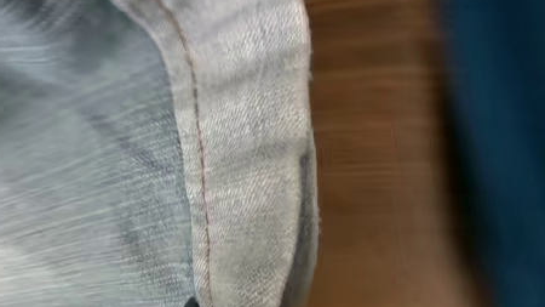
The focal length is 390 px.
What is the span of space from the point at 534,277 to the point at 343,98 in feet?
0.220

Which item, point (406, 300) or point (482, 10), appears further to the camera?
point (406, 300)

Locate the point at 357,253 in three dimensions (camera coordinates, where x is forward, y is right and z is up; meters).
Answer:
(0.116, 0.024, -0.029)

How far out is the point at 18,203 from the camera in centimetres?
11.1

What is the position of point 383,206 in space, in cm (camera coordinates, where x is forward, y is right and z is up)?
(11.1, 3.0, -1.5)

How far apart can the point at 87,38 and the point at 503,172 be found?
111 millimetres

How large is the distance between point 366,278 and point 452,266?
23 mm

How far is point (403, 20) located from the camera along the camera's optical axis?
0.319 ft

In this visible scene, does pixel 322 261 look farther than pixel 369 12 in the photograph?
Yes

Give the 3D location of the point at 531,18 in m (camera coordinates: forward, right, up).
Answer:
(0.091, 0.055, 0.029)

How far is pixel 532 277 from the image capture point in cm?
10.6

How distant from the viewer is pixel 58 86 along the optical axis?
104 millimetres

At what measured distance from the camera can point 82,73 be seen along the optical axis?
103mm

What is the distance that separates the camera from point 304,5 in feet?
0.321

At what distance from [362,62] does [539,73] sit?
0.038 meters

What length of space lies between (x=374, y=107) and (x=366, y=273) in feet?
0.160

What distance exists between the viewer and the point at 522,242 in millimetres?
104

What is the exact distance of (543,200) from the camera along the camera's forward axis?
3.96 inches

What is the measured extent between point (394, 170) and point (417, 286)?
3.6 cm

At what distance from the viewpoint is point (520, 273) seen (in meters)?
0.107
